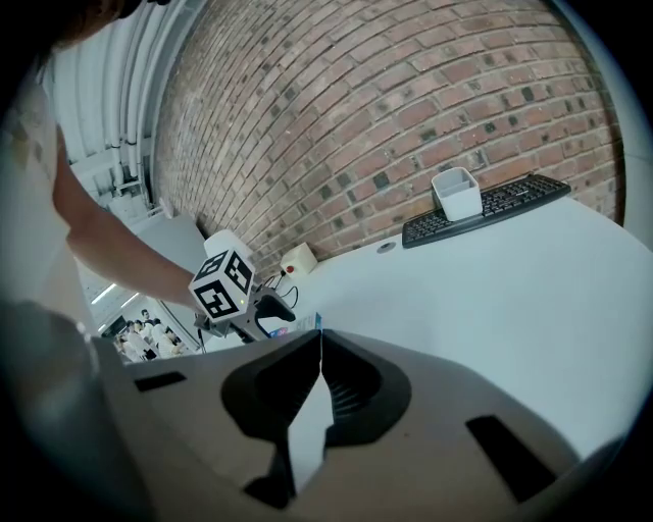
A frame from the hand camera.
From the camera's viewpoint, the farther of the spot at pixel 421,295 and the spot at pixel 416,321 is the spot at pixel 421,295.
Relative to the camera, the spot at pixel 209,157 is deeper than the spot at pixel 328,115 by 275 mm.
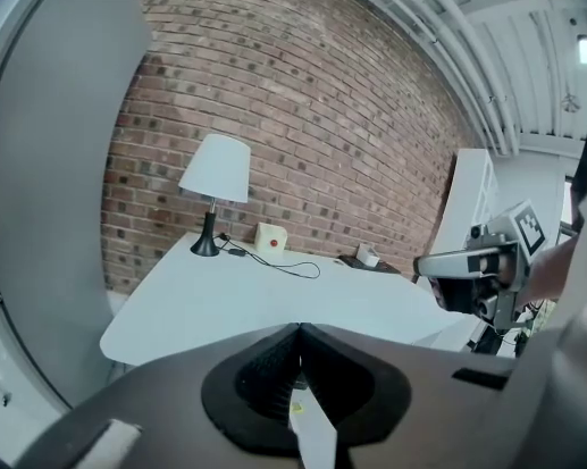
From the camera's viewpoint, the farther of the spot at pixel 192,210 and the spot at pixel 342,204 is the spot at pixel 342,204.
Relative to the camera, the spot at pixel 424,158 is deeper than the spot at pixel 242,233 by 264 mm.
